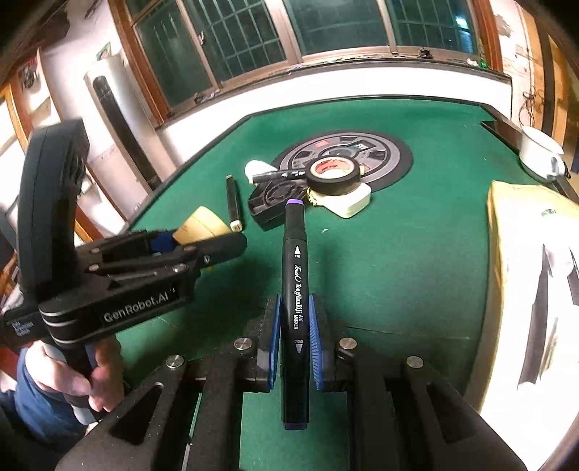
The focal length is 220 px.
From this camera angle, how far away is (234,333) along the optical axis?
0.576 ft

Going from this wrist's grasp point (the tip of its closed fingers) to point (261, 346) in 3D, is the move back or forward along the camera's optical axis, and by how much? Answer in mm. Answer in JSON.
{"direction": "back", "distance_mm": 48}

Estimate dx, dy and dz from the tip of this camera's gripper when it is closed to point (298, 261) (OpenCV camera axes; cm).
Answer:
(0.4, -2.7, 0.3)

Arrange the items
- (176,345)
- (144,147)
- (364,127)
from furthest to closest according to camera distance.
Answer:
1. (144,147)
2. (364,127)
3. (176,345)

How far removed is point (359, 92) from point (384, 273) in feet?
4.227

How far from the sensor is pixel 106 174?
129.4cm

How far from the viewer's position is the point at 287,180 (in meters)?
0.259

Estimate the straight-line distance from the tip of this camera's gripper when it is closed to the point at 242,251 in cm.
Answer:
5.7

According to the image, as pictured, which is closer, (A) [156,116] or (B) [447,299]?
(B) [447,299]

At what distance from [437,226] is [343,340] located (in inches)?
6.78

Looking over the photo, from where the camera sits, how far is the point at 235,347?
0.078 m

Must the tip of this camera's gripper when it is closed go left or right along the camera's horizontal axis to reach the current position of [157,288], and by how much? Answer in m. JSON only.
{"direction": "left", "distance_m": 0.059}

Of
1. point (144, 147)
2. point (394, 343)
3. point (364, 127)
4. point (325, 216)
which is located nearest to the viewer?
point (394, 343)

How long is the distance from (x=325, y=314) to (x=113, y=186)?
2.034 meters

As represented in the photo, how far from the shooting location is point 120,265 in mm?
94

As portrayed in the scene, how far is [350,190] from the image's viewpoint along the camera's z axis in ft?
0.727

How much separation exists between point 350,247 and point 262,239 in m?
0.096

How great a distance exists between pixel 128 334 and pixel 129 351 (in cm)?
2.4

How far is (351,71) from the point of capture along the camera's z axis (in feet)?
3.102

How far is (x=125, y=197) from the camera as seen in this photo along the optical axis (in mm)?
1511

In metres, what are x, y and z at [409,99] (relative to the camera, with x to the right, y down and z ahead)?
(0.351, -0.430, 0.482)

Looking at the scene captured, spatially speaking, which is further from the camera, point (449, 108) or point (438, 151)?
point (449, 108)

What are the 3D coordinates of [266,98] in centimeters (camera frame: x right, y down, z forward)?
(-15.1, -95.2, 121.1)

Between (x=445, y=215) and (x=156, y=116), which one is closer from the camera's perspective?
(x=445, y=215)

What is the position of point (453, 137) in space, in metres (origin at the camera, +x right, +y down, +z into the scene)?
(0.300, -0.199, 0.291)

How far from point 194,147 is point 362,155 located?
1762 millimetres

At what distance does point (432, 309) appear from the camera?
0.457 ft
